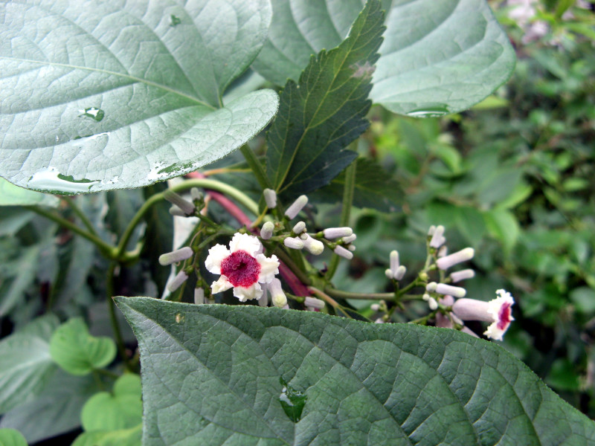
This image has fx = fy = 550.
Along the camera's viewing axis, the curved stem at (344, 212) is 3.4 inches out.
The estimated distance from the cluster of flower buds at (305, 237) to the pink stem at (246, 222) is 0.7 inches.
